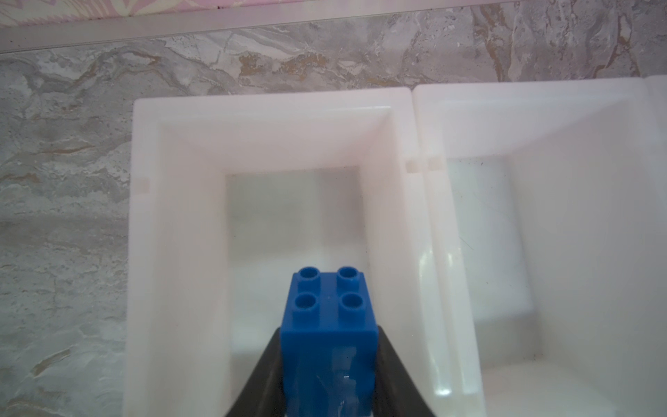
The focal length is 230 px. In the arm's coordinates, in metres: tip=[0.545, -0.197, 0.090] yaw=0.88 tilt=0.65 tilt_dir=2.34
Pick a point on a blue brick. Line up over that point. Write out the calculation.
Blue brick: at (329, 317)
Spot straight below the gripper: (329, 340)
Offset right in the picture ≈ -0.002 m
Offset up in the picture ≈ 0.013 m
Picture right, in the arm's axes = (cos(yaw), sin(yaw)) = (cos(0.88), sin(0.88)) = (0.637, 0.771)
Picture up, in the arm's axes = (-sin(yaw), cos(yaw)) = (-0.771, 0.637)
Move = offset right × picture right + offset up × picture up = -0.002 × (0.637, 0.771) + 0.013 × (-0.771, 0.637) = (-0.011, 0.007) m
New position = tip + move = (0.545, -0.197) + (-0.011, 0.007) = (0.534, -0.190) m
Length of the move = √((-0.011)² + 0.007²) = 0.013 m
Already lined up (within 0.02 m)? 0.013 < 0.02, so yes
